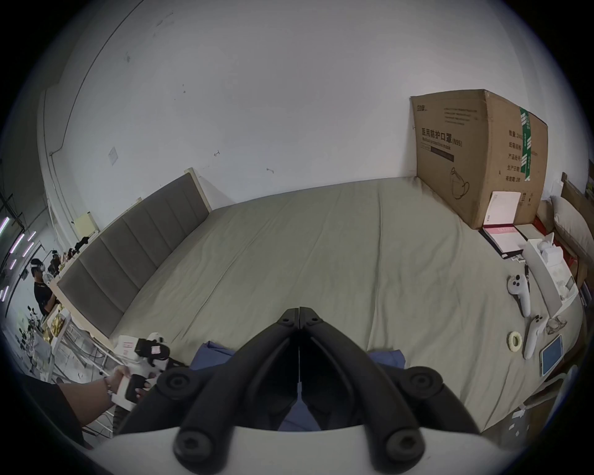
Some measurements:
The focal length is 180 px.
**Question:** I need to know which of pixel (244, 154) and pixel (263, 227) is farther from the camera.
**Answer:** Pixel (244, 154).

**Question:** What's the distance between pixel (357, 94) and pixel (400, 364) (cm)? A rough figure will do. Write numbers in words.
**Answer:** One hundred thirteen centimetres.

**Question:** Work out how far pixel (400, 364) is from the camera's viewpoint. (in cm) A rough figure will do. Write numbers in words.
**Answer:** Twenty-two centimetres.

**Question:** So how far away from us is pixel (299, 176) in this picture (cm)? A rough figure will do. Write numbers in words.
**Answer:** One hundred six centimetres.

